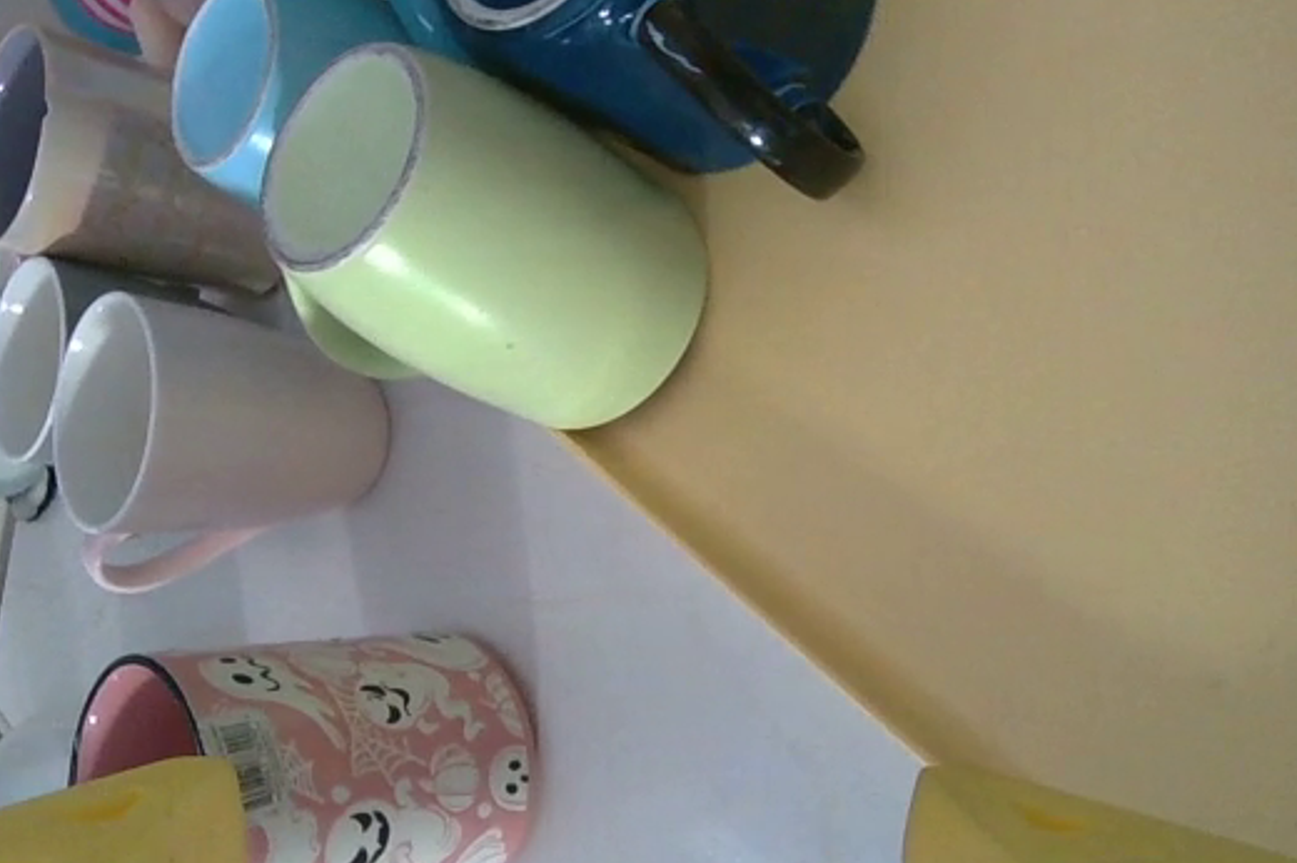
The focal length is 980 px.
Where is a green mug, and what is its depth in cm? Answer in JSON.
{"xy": [462, 243], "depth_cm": 22.4}
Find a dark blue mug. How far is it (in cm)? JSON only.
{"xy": [684, 1], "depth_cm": 21.5}
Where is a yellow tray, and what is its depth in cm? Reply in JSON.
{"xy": [1006, 425], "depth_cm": 22.6}
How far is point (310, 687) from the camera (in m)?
0.274
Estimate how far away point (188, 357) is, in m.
0.313
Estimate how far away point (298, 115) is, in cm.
24.3
